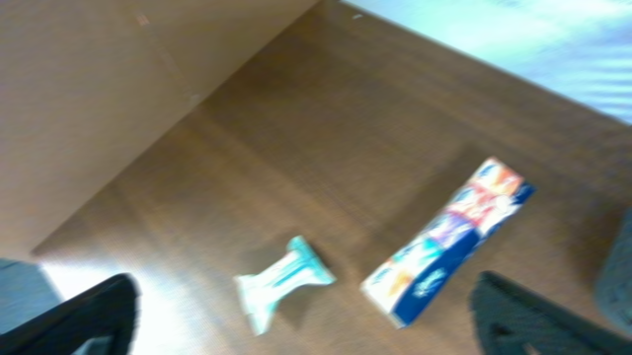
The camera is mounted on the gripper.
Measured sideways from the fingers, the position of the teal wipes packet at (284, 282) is 4.3 cm to the left.
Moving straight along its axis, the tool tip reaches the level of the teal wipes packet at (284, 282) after 25.5 cm.
